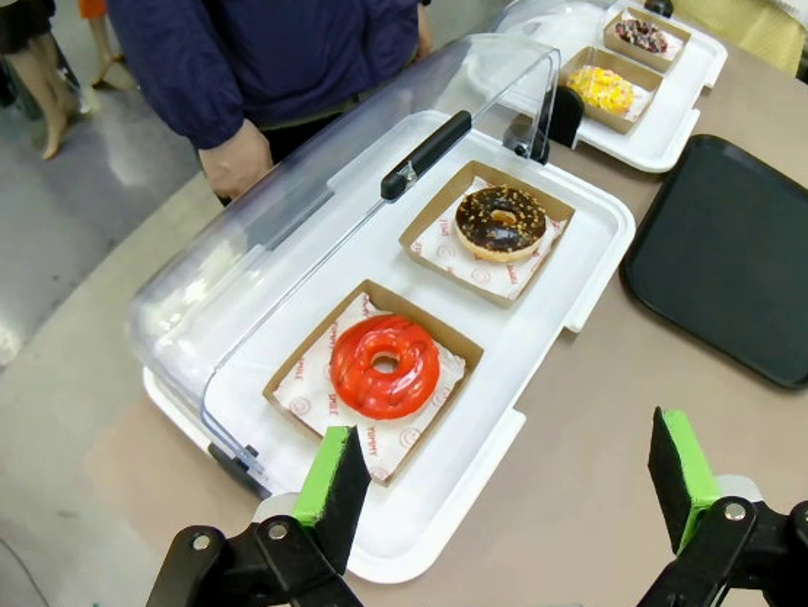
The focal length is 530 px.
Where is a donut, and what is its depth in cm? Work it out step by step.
Location: (377, 394)
Opposite edges: (337, 392), (433, 344)
Apparent size = sqrt((433 - 337)**2 + (392 - 344)**2) = 107 px
Actual size ~ 8.9 cm
Depth = focal length * actual size / apparent size = 530 * 8.9 / 107 = 44.1 cm
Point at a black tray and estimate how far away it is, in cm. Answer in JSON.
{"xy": [734, 253], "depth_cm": 58.5}
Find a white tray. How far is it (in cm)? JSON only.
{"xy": [410, 518], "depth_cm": 38.1}
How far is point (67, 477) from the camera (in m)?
1.081
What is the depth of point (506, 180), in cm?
57.2
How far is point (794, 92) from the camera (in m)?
0.840
